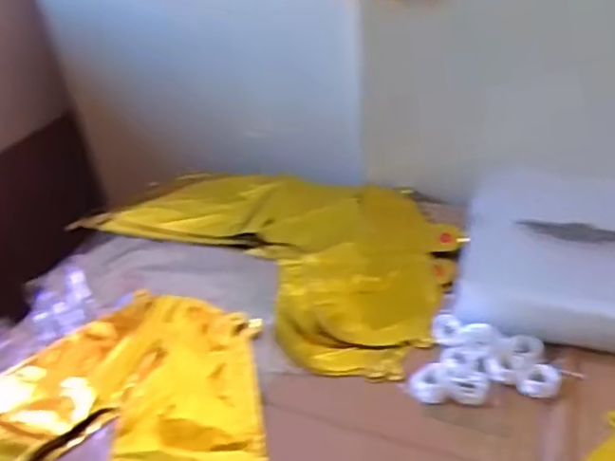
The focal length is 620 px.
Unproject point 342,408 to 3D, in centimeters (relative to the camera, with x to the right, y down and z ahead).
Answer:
(2.7, 13.6, 47.6)

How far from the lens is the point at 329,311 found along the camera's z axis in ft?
1.87

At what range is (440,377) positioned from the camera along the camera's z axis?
483 mm

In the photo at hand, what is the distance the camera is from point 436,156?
773 millimetres

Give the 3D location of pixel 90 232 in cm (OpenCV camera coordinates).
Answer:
(-25.7, 0.3, 73.4)

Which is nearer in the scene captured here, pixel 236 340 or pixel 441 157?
pixel 236 340

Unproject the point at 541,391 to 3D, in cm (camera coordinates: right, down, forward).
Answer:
(17.7, 12.2, 46.9)

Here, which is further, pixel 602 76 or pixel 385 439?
pixel 602 76

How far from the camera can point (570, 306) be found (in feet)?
1.72

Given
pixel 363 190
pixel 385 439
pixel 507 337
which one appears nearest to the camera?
pixel 385 439

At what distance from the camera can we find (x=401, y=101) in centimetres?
76.5

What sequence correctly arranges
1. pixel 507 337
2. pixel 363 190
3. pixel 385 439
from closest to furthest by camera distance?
pixel 385 439 < pixel 507 337 < pixel 363 190

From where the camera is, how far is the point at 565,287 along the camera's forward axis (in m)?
0.54

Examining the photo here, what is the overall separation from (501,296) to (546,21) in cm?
37.7

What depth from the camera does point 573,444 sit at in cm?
43.6

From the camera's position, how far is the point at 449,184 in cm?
77.2

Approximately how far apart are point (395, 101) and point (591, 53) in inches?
9.13

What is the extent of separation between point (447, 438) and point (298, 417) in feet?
0.36

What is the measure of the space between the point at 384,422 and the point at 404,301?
138 millimetres

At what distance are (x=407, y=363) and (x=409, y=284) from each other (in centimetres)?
9.9

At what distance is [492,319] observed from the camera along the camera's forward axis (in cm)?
52.4

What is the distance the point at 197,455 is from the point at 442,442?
17.8 cm

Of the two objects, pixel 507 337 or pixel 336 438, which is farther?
pixel 507 337
